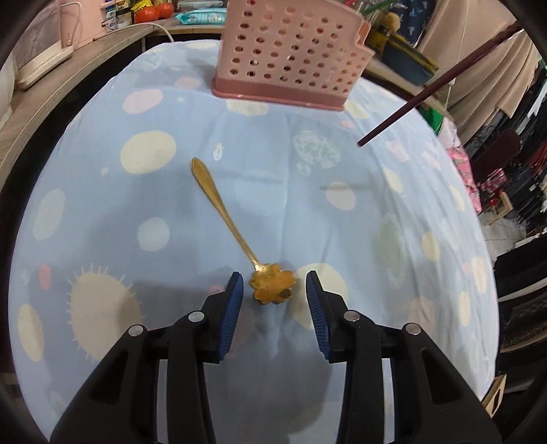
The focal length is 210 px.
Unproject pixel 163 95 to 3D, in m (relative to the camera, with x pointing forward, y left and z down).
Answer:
(0.181, 0.124, -0.142)

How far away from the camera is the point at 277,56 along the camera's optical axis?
0.171m

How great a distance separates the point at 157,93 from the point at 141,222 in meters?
0.165

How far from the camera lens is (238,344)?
107mm

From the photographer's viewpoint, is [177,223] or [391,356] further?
[177,223]

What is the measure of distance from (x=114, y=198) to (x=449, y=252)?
34.8 cm

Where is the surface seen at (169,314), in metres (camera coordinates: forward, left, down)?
(0.104, 0.062, 0.055)

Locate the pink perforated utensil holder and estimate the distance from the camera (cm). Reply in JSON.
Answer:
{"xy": [293, 55], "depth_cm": 17.1}

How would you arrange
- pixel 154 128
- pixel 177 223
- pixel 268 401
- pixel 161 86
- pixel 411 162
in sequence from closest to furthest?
1. pixel 268 401
2. pixel 177 223
3. pixel 154 128
4. pixel 161 86
5. pixel 411 162

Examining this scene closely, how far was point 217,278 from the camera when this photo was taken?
0.400 ft

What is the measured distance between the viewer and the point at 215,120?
0.181 m

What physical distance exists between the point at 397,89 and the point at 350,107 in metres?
0.484

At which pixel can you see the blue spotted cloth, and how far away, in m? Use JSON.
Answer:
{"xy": [102, 212], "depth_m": 0.116}

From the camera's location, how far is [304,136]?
20.1cm

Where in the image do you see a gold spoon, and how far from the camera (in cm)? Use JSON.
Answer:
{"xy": [236, 232], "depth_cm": 13.9}

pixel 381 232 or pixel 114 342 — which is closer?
pixel 114 342

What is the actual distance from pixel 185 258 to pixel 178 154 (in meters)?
0.087

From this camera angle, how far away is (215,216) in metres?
0.140

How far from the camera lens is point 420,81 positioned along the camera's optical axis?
1.725 ft

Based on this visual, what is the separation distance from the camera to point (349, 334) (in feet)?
0.229
